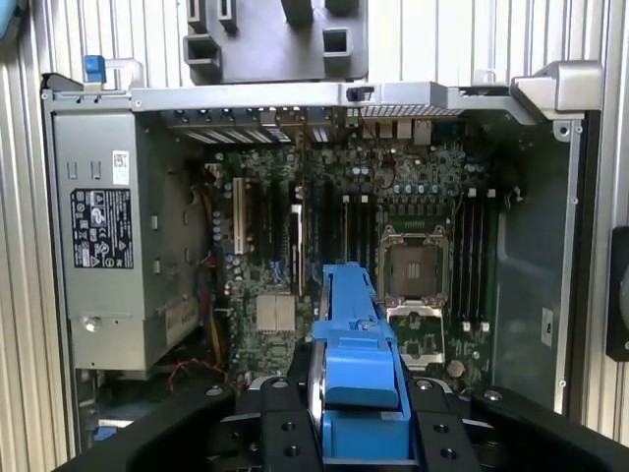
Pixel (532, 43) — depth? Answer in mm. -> Looks like 430 millimetres.
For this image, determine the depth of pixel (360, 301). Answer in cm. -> 18.0 centimetres from the camera.
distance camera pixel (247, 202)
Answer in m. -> 0.454 metres, roughly.
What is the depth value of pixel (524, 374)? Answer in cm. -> About 37.8 centimetres from the camera.
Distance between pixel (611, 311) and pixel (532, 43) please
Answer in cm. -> approx 32.8 centimetres
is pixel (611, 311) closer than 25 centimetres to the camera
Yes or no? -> no
